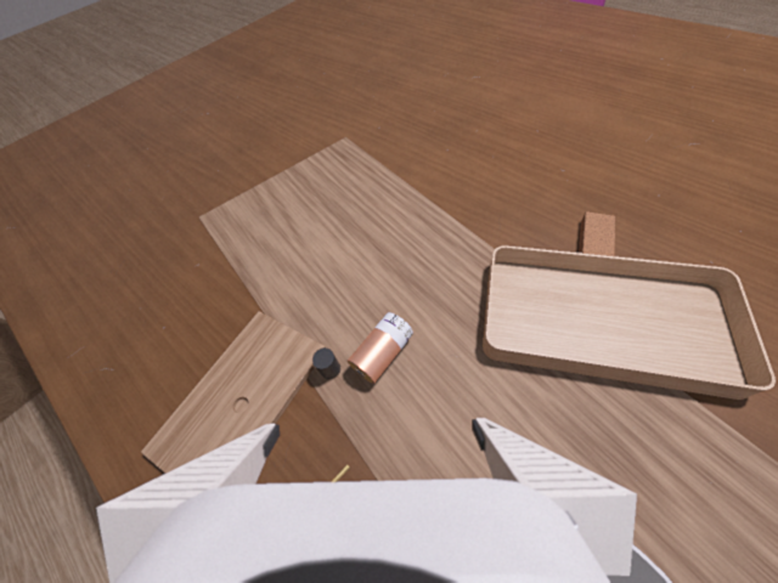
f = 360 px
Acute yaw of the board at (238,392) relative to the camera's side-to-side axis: 60 deg
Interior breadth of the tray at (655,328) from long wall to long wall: 0.12 metres
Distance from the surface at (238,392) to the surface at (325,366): 0.09 metres
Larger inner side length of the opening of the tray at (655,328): 0.22 metres
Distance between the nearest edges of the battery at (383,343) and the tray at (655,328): 0.07 metres
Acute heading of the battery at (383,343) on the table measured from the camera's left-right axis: 52 deg
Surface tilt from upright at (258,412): 90 deg
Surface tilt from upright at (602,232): 90 deg
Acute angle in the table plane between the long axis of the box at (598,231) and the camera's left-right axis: 71 deg
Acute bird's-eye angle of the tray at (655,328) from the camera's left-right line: 12 deg
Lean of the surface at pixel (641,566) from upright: 10 deg
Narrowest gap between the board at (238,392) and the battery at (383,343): 0.03 metres
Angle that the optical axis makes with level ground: 57 deg
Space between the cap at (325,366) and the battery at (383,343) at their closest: 0.01 metres
